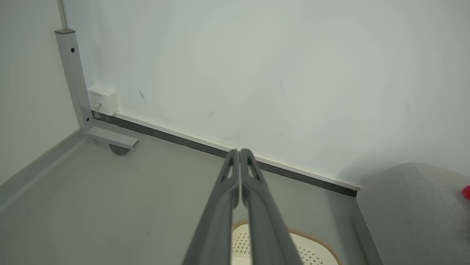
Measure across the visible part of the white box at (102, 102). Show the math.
Real size ≈ 10.1 cm
Edge pixels: (101, 86), (104, 114)
Size in the image = √((104 - 101)² + (114 - 86)²) = 28 px
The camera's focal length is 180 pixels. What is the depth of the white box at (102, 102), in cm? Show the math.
Depth = focal length · real size / size in the image = 180 · 10.1 / 28 = 64.9 cm
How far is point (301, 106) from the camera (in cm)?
61.2
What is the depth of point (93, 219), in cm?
47.0
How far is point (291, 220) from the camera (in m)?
0.64
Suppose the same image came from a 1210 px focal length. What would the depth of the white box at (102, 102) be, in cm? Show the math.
Depth = focal length · real size / size in the image = 1210 · 10.1 / 28 = 436.5 cm
